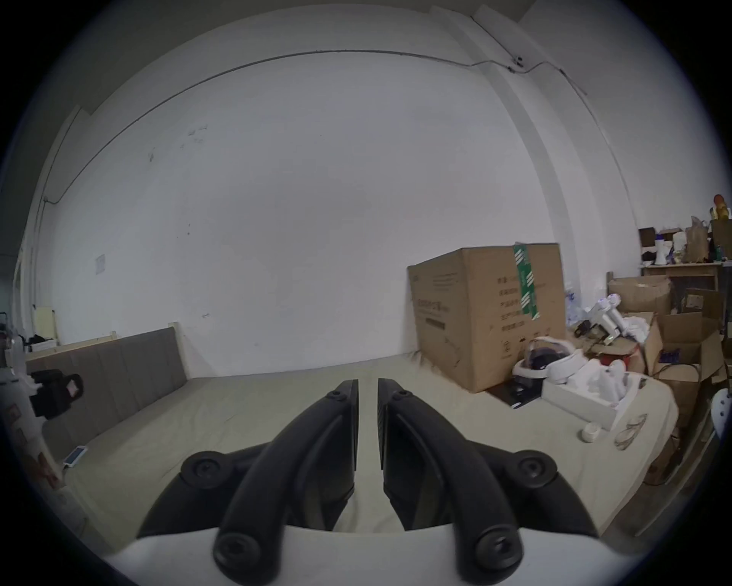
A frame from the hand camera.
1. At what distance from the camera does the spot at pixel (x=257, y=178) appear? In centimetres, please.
113.2 centimetres.
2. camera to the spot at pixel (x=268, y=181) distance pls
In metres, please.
1.141 metres.
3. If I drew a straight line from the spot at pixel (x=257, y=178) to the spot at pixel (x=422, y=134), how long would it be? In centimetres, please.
117.3 centimetres.
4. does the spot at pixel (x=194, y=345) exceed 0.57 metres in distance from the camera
Yes.
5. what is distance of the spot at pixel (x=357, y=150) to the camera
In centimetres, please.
120.2 centimetres.
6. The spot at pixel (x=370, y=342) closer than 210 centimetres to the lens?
Yes.
